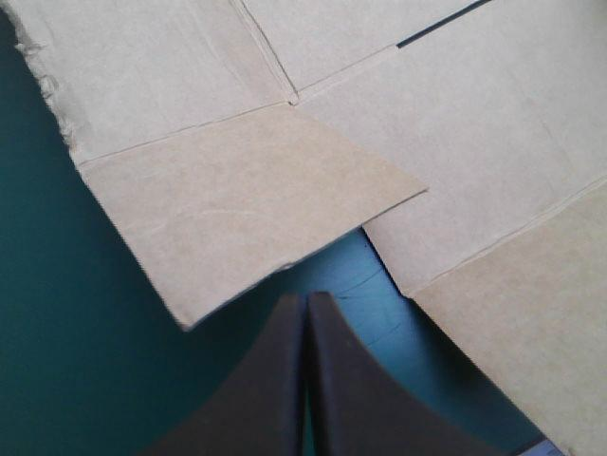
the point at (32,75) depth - 21.7 centimeters
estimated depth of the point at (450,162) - 21.3 centimeters
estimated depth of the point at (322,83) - 21.8 centimeters
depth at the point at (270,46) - 22.1 centimeters
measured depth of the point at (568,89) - 21.9 centimeters
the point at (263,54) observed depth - 22.0 centimeters
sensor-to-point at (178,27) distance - 22.1 centimeters
